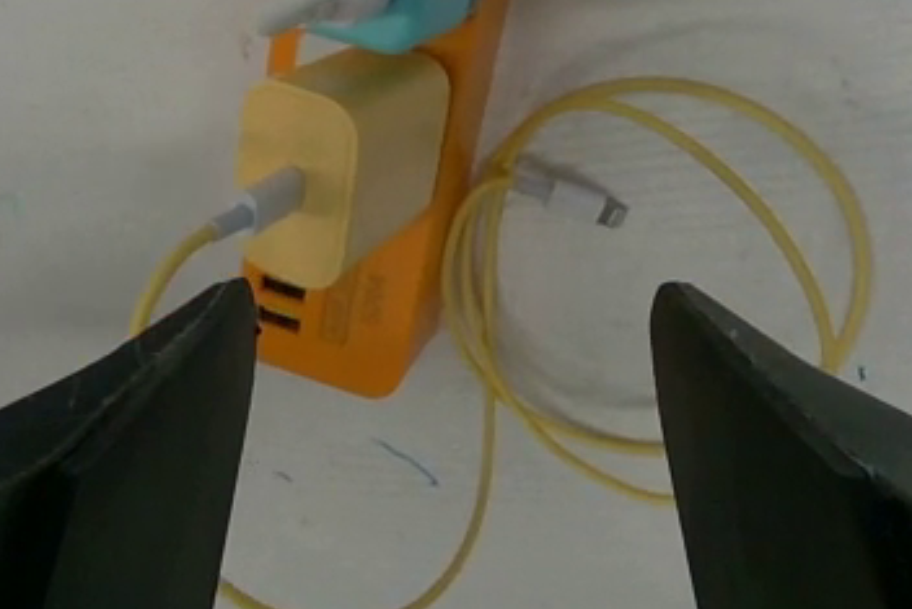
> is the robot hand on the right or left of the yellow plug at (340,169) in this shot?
Right.
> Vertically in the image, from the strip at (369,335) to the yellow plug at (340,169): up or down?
Up.
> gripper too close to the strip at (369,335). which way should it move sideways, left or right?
Right.
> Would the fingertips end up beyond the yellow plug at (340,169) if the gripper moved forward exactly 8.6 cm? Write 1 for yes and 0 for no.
1
